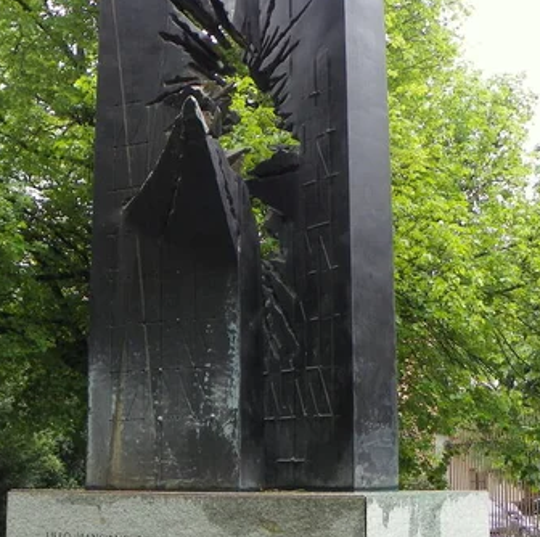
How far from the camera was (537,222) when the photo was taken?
10.1 metres

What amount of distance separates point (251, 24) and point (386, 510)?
321 cm

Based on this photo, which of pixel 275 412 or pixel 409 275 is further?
pixel 409 275

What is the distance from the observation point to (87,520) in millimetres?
5044

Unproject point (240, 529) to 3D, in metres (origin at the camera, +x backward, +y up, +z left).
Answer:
(-4.51, -1.30, 0.15)

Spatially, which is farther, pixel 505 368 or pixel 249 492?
pixel 505 368

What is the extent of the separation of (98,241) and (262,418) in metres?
1.59

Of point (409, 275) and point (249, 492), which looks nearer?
point (249, 492)

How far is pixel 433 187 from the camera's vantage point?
924cm

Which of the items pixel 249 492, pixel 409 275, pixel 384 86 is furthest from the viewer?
pixel 409 275

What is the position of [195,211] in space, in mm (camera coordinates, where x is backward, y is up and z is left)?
(-5286, 328, 432)

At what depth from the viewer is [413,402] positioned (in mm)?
9625

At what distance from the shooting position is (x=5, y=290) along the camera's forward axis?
8.90m

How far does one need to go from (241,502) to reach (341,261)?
4.75 ft

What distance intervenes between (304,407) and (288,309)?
1.94 feet

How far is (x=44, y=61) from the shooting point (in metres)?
10.2

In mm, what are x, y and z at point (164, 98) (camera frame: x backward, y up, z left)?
(-5841, 1075, 670)

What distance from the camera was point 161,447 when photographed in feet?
17.3

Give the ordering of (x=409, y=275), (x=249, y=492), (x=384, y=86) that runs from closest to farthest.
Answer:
(x=249, y=492) → (x=384, y=86) → (x=409, y=275)

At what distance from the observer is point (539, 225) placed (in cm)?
1007

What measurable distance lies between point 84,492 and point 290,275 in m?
1.72

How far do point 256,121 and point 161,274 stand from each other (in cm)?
115

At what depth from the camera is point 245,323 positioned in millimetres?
5256
